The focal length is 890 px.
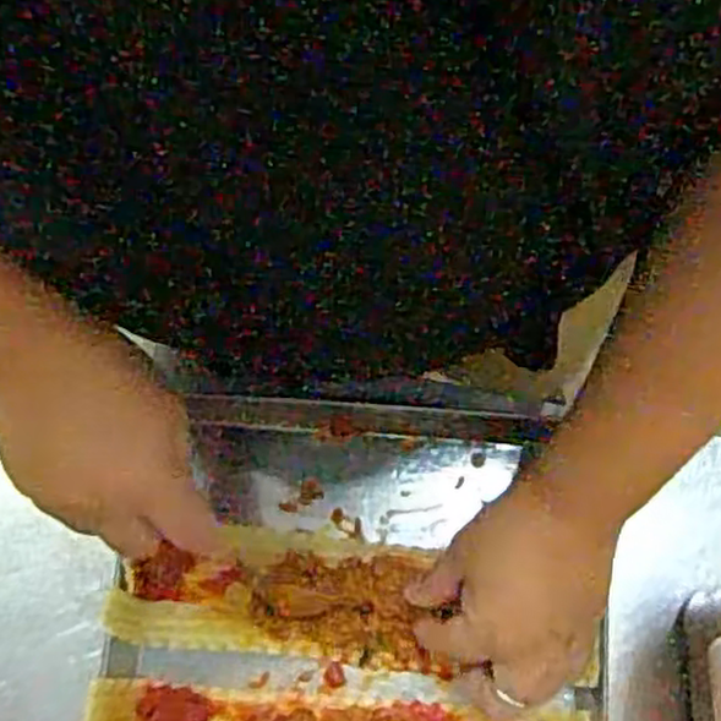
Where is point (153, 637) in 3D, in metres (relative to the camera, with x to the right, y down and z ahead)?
(-0.126, 0.171, 0.556)

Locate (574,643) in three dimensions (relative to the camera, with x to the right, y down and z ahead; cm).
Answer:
(11.7, 15.4, 47.5)

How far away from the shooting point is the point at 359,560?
56.7 cm

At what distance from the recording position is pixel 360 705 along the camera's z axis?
0.546 metres

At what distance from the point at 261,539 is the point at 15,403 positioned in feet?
0.618

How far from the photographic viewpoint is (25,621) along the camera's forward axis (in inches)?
22.76

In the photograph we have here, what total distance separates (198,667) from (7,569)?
139mm

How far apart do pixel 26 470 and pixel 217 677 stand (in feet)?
0.606

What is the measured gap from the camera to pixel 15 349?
17.74 inches

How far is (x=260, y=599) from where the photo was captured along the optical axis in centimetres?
56.8

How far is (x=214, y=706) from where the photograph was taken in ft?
1.802

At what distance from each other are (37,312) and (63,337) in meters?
0.017

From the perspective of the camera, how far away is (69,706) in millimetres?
561

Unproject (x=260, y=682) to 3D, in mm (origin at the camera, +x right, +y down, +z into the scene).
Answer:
(-61, 199, 551)

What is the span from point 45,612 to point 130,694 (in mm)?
80

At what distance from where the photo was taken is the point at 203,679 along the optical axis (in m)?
0.553

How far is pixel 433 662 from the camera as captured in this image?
54.7 cm
